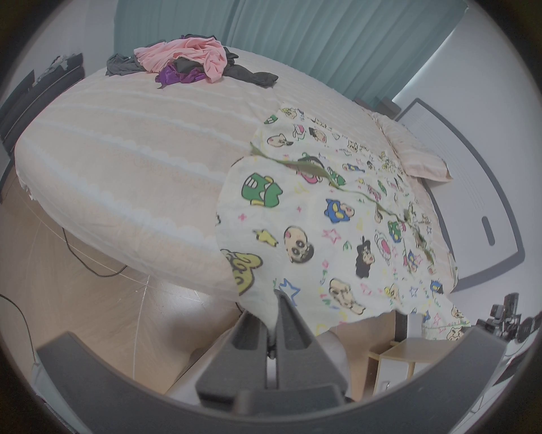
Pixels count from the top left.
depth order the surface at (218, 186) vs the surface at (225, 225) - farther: the surface at (218, 186)
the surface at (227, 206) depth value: 14.7 centimeters
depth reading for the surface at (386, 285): 18.1 centimeters
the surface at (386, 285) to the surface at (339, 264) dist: 11.9 centimeters
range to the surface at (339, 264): 15.8 centimeters
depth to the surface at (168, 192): 13.7 centimeters
